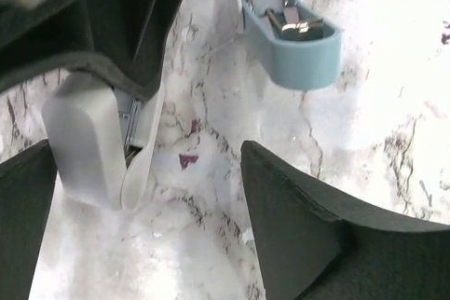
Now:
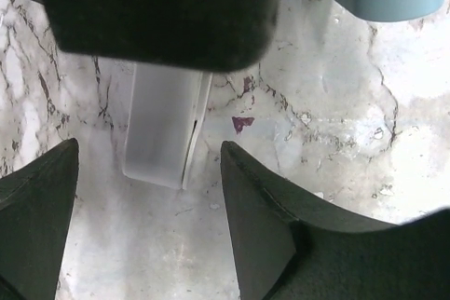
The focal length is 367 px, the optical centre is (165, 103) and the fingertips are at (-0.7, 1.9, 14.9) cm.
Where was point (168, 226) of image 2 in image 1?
[113, 251]
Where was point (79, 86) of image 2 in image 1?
[43, 114]
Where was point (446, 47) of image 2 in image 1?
[364, 109]
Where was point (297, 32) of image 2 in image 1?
[240, 84]
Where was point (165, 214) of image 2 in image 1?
[112, 239]
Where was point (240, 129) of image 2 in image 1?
[185, 166]
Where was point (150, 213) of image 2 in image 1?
[98, 237]
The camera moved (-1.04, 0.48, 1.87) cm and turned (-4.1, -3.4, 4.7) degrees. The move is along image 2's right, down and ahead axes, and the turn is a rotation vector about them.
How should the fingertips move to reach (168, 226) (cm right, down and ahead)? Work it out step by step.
Match in image 1: (113, 251)
Lens distortion: small
Corrected for the turn = (113, 251) rotated by (4.1, 3.4, -4.7) degrees = (147, 223)
Shift in x = 147 - 168 = -21 px
Pixels from centre = 147 - 165 = -18 px
Depth = (focal length * move right - pixels from centre * move ahead) / shift = (367 * (-1.04) - (-18) * 1.87) / (-21) = (-381.68 - (-33.66)) / (-21) = -348.02 / (-21) = 16.6 cm
Right of the camera = (x - centre x) * depth / focal length = (168 - 165) * 16.6 / 367 = 0.1 cm
Down from the camera = (y - centre y) * depth / focal length = (226 - 103) * 16.6 / 367 = 5.6 cm
Offset = (right, down, depth) - fingertips = (0.1, 5.6, 16.6) - (-0.7, 1.9, 14.9) = (0.8, 3.7, 1.7) cm
Between the fingers? no
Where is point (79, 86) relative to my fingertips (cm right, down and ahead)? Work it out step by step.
Match in image 1: (43, 114)
Lens distortion: small
Corrected for the turn = (43, 114) rotated by (4.1, 3.4, -4.7) degrees = (67, 97)
Shift in x = 67 - 79 = -12 px
Pixels from centre = 67 - 165 = -98 px
Depth = (focal length * move right - pixels from centre * move ahead) / shift = (367 * (-1.04) - (-98) * 1.87) / (-12) = (-381.68 - (-183.26)) / (-12) = -198.42 / (-12) = 16.5 cm
Right of the camera = (x - centre x) * depth / focal length = (79 - 165) * 16.5 / 367 = -3.9 cm
Down from the camera = (y - centre y) * depth / focal length = (86 - 103) * 16.5 / 367 = -0.8 cm
Offset = (right, down, depth) - fingertips = (-3.9, -0.8, 16.5) - (-0.7, 1.9, 14.9) = (-3.2, -2.7, 1.6) cm
Between the fingers? no
